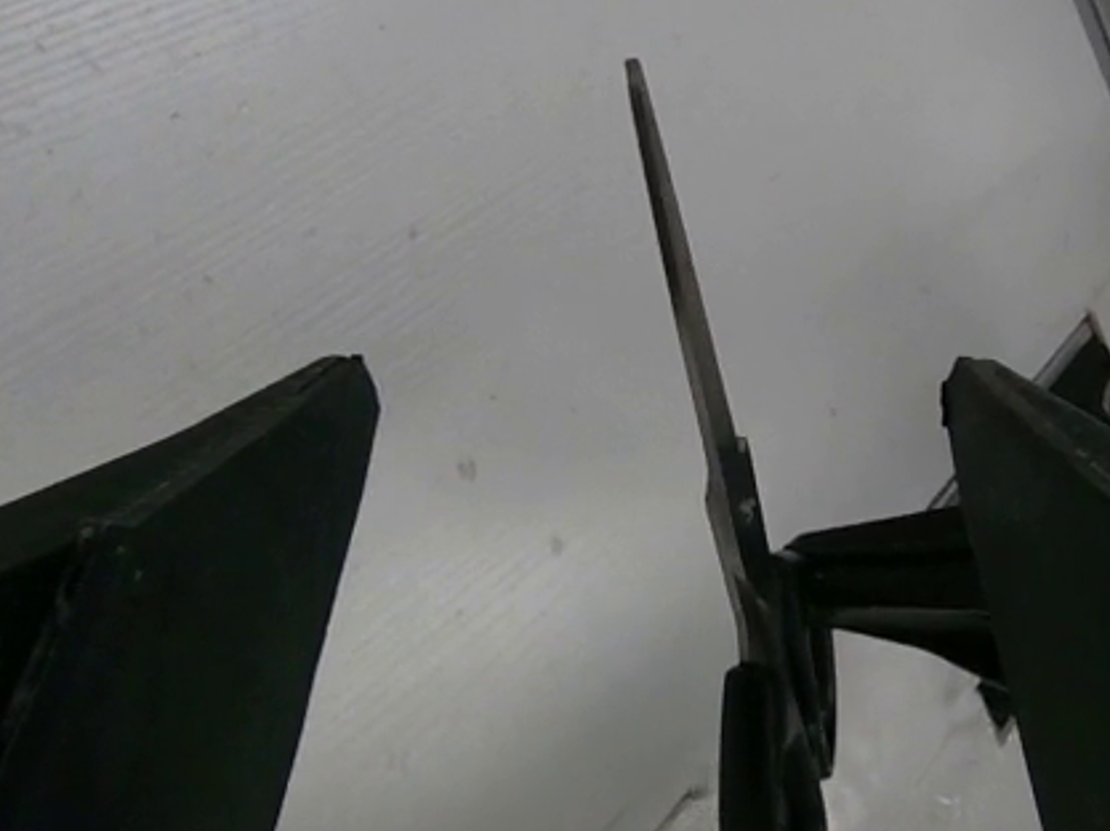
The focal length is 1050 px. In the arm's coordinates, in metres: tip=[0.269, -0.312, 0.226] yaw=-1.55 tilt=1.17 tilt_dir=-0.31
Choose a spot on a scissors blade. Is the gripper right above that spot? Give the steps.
Scissors blade: pixel (749, 536)
Going straight down, the gripper lands at: (257, 412)
Error right in the image ≈ 0.022 m
Error up in the image ≈ -0.024 m
Image right, in the arm's axes = (cos(yaw), sin(yaw)) = (cos(-1.55), sin(-1.55)) = (0.021, -1.000)
Image up, in the arm's axes = (-sin(yaw), cos(yaw)) = (1.000, 0.021)
Move = error right × image right + error up × image up = 0.022 × (0.021, -1.000) + (-0.024) × (1.000, 0.021) = (-0.024, -0.023) m
Target = tip + move = (0.269, -0.312) + (-0.024, -0.023) = (0.245, -0.335) m
Length of the move = √((-0.024)² + (-0.023)²) = 0.033 m
Lined up (within 0.02 m)? 0.033 ≥ 0.02, so no
